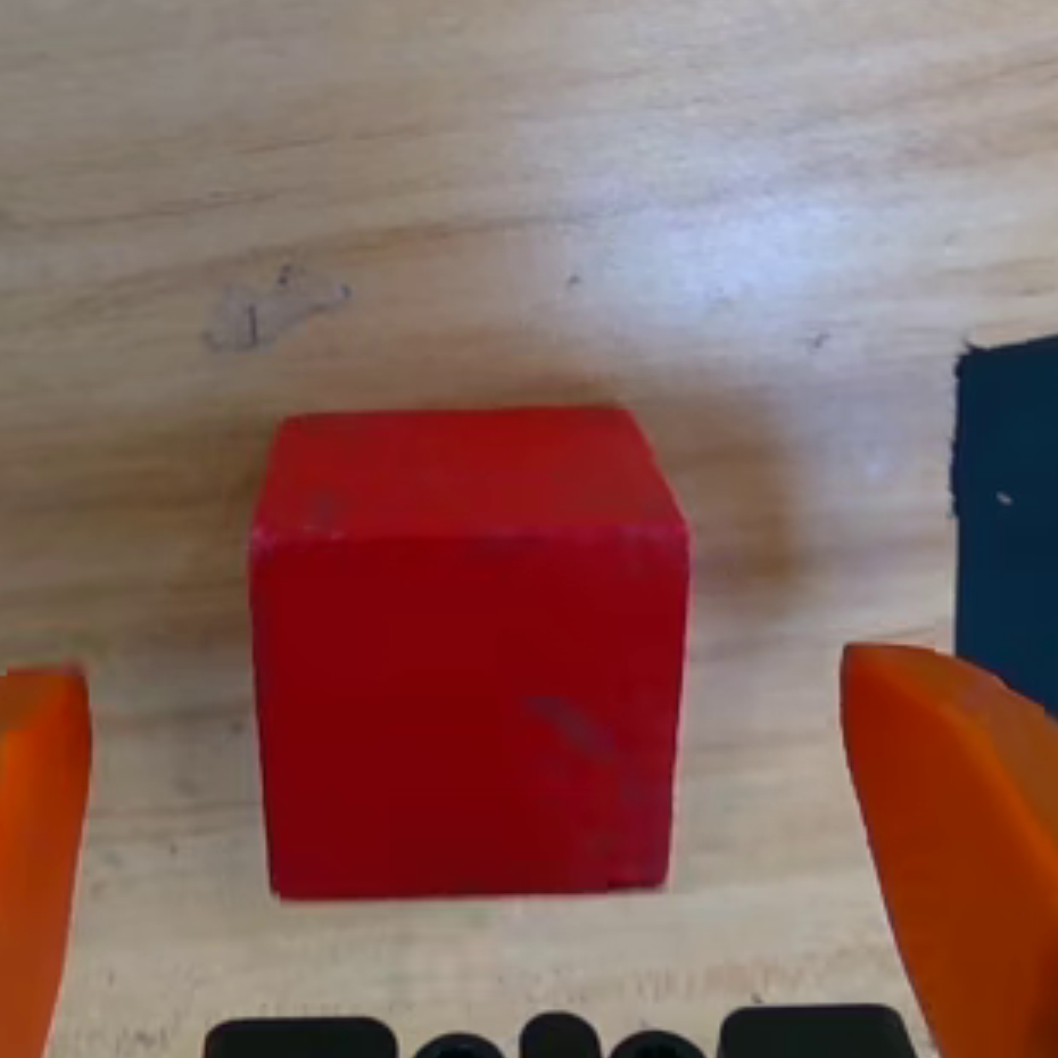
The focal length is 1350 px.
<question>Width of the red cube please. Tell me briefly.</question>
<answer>The width of the red cube is 3.9 centimeters.</answer>
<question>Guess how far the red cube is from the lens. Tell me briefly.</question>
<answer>In camera coordinates, the red cube has a depth of 12.3 centimeters.</answer>
